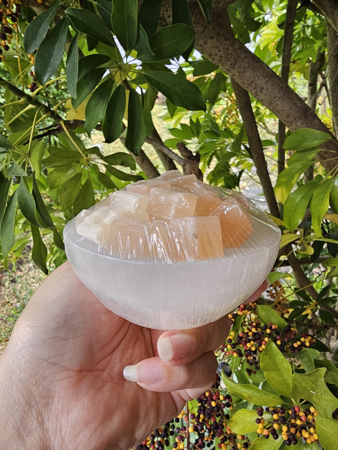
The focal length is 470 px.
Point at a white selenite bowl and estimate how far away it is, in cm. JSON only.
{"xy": [175, 279], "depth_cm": 21.1}
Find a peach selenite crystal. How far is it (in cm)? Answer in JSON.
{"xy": [233, 223], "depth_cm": 23.1}
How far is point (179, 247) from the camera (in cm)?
21.5
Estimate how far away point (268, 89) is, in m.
0.335
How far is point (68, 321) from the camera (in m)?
0.320
